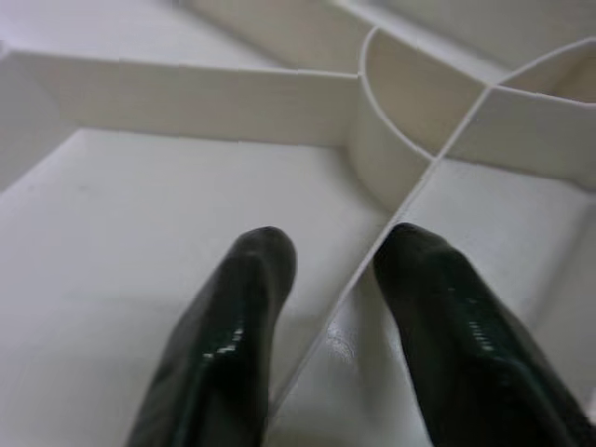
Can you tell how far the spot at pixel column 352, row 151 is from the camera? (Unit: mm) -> 133 millimetres
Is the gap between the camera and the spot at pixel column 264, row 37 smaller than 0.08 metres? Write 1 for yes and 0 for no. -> 0
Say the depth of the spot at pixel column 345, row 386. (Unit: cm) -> 9.4 centimetres
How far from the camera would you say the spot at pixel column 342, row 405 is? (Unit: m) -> 0.092 metres
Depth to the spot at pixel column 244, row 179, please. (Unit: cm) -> 14.6 centimetres
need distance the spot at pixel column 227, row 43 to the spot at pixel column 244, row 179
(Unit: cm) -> 6.1 centimetres
